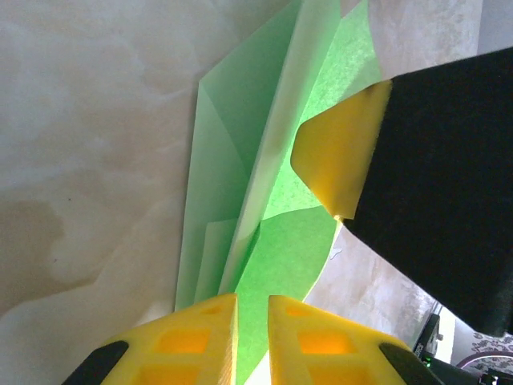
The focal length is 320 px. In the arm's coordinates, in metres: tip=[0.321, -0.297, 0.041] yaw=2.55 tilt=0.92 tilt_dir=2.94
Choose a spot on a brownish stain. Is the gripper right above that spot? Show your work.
Brownish stain: at (30, 226)
Where the gripper would land: (201, 288)
Error right in the picture ≈ -0.048 m
Error up in the picture ≈ 0.030 m
Picture right, in the arm's axes = (cos(yaw), sin(yaw)) = (cos(2.55), sin(2.55)) = (-0.830, 0.558)
Picture up, in the arm's axes = (-sin(yaw), cos(yaw)) = (-0.558, -0.830)
Move = error right * picture right + error up * picture up = -0.048 * (-0.830, 0.558) + 0.030 * (-0.558, -0.830) = (0.023, -0.052) m
Goal = tip + move = (0.321, -0.297) + (0.023, -0.052) = (0.344, -0.349) m
Length of the move = sqrt(0.023^2 + (-0.052)^2) = 0.057 m
Lined up (within 0.02 m)? 0.057 >= 0.02, so no
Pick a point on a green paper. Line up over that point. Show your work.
Green paper: at (236, 92)
Where the gripper would land: (201, 288)
Error right in the picture ≈ 0.015 m
Error up in the picture ≈ 0.067 m
Picture right, in the arm's axes = (cos(yaw), sin(yaw)) = (cos(2.55), sin(2.55)) = (-0.830, 0.558)
Picture up, in the arm's axes = (-sin(yaw), cos(yaw)) = (-0.558, -0.830)
Move = error right * picture right + error up * picture up = 0.015 * (-0.830, 0.558) + 0.067 * (-0.558, -0.830) = (-0.050, -0.047) m
Goal = tip + move = (0.321, -0.297) + (-0.050, -0.047) = (0.271, -0.344) m
Length of the move = sqrt((-0.050)^2 + (-0.047)^2) = 0.069 m
Lined up before moving (within 0.02 m)? 0.069 >= 0.02, so no
